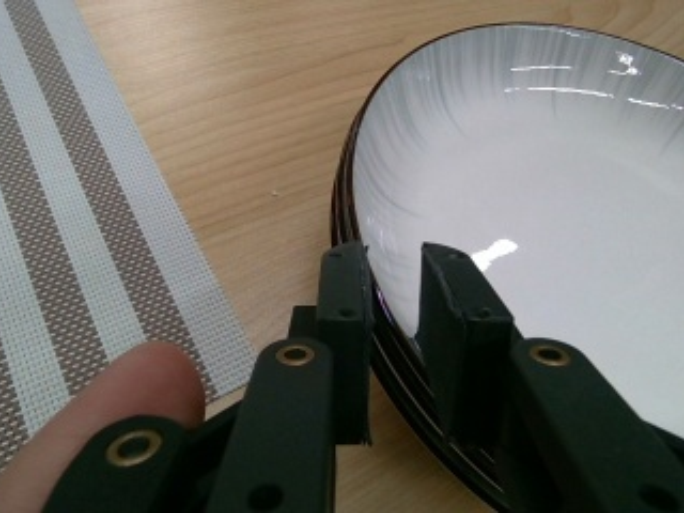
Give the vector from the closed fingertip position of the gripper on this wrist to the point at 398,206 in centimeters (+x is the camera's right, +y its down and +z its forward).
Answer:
(0.6, -2.4, 3.8)

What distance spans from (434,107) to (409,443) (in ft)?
0.377

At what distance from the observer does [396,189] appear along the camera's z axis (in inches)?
6.00

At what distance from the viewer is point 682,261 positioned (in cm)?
17.1

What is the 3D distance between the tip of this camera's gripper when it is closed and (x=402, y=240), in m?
0.036

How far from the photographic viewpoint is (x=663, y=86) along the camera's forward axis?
180mm

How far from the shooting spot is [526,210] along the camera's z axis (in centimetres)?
17.4

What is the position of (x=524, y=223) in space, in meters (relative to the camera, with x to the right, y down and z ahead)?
(0.068, -0.012, 0.171)

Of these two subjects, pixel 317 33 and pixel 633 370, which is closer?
pixel 633 370

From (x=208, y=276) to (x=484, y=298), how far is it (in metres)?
0.100

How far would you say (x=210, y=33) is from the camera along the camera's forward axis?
21.7 centimetres

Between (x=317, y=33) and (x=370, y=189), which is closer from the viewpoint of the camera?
(x=370, y=189)

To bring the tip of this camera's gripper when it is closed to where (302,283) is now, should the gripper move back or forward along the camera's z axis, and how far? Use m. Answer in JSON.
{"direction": "forward", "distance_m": 0.044}

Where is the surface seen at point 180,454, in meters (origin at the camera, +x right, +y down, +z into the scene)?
(-0.020, 0.024, 0.058)

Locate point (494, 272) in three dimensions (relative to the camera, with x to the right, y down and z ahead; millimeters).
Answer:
(53, 6, 160)

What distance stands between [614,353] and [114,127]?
0.639 feet

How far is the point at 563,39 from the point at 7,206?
20.9 cm

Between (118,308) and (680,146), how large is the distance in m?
0.217

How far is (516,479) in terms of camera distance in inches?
2.68

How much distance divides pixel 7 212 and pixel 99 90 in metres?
0.063

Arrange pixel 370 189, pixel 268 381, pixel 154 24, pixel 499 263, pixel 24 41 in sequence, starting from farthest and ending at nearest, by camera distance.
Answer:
pixel 154 24 → pixel 24 41 → pixel 499 263 → pixel 370 189 → pixel 268 381

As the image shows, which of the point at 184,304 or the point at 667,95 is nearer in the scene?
the point at 184,304

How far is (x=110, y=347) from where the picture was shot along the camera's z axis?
13.5 centimetres

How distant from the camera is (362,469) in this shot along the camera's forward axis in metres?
0.130

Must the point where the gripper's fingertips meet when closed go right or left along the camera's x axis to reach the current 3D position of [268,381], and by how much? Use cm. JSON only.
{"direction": "left", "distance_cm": 2.2}

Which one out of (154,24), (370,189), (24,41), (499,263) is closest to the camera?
(370,189)

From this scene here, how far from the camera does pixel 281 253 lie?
0.530 ft
